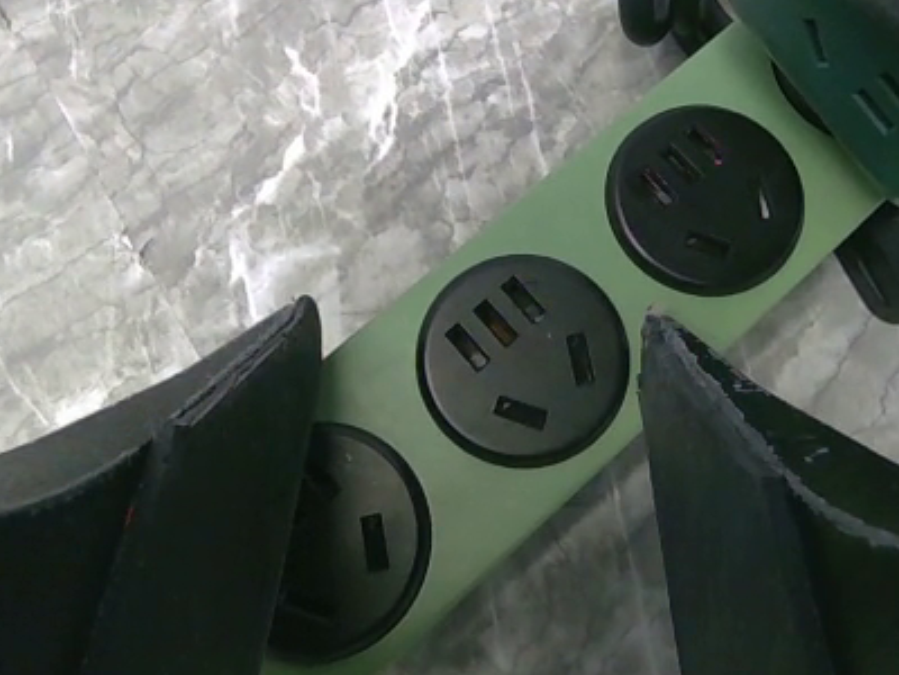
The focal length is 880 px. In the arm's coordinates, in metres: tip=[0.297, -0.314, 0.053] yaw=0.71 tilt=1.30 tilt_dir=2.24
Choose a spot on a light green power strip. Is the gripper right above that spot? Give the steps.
Light green power strip: pixel (554, 356)
Spot straight below the gripper: (478, 333)
Gap right in the image ≈ 0.013 m
Gap up in the image ≈ -0.003 m
Image right, in the arm's axes = (cos(yaw), sin(yaw)) = (cos(0.71), sin(0.71)) = (0.758, 0.652)
Image up, in the arm's axes = (-sin(yaw), cos(yaw)) = (-0.652, 0.758)
Move = gap right × image right + gap up × image up = 0.013 × (0.758, 0.652) + (-0.003) × (-0.652, 0.758) = (0.012, 0.006) m
Goal = tip + move = (0.297, -0.314) + (0.012, 0.006) = (0.309, -0.308) m
Length of the move = √(0.012² + 0.006²) = 0.013 m
Lined up (within 0.02 m)? 0.013 < 0.02, so yes
